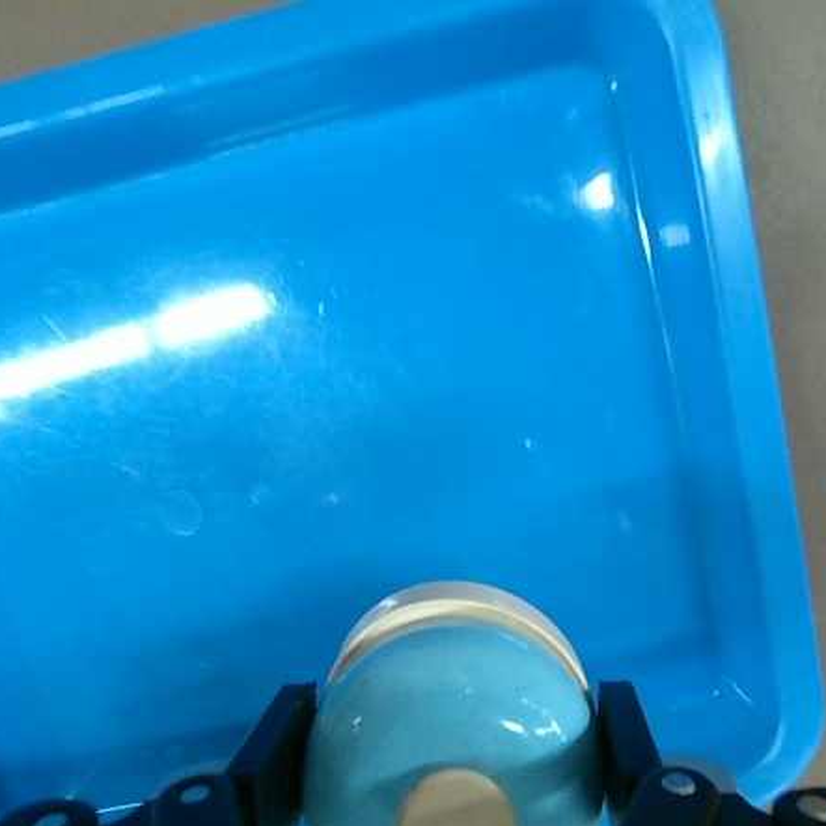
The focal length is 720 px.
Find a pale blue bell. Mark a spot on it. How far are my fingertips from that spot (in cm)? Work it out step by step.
Where the fingertips would meet: pixel (454, 713), depth ≈ 16.4 cm
Pale blue bell: pixel (454, 748), depth ≈ 12.5 cm
Ahead = object depth - fingertip depth = 12.5 - 16.4 = -3.9 cm
Right of the fingertips ≈ 0.2 cm
Down from the fingertips ≈ -0.8 cm
Total distance = √(ahead² + right² + down²) = √((-3.9)² + 0.2² + (-0.8)²) = 4.0 cm
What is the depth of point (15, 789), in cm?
27.6
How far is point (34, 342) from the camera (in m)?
0.238
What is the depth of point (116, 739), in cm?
27.0
